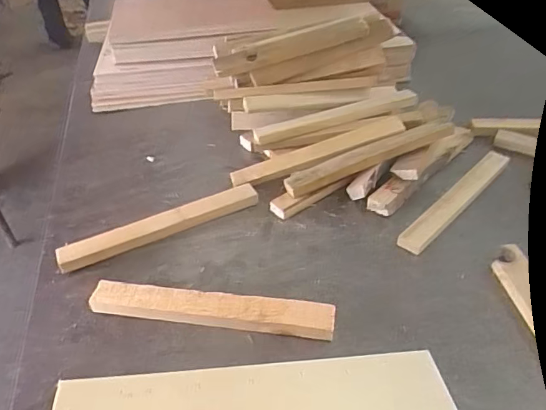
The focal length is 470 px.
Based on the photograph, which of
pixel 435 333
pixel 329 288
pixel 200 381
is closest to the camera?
pixel 200 381

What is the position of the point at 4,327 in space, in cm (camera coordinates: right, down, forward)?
(-87.2, 39.8, 153.5)

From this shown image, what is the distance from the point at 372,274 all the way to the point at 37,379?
40.8 cm

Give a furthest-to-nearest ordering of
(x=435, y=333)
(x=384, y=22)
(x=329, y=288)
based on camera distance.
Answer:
(x=384, y=22)
(x=329, y=288)
(x=435, y=333)

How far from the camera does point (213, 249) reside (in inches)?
25.52

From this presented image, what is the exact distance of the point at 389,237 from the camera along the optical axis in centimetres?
66.4

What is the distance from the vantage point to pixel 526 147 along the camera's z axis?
87.1 cm

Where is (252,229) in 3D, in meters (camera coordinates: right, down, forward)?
(-0.030, 0.035, 0.682)

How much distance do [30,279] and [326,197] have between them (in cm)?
134.1

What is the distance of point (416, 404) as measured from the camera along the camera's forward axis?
440mm

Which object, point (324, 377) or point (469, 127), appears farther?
point (469, 127)

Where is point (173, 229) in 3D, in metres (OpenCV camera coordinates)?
(-0.142, 0.035, 0.673)

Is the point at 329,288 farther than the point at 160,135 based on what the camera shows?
No

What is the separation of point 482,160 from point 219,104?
1.644 feet

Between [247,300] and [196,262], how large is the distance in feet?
0.371

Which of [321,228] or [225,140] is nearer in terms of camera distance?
[321,228]

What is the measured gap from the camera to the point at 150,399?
16.85 inches

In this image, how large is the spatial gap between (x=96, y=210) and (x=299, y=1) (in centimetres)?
103.2

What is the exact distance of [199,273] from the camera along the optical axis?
24.16 inches

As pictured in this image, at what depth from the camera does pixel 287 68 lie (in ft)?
2.879

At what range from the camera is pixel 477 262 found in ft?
2.032

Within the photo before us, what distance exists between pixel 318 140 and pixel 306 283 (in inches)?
11.13

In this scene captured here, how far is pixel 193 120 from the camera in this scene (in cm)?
94.4
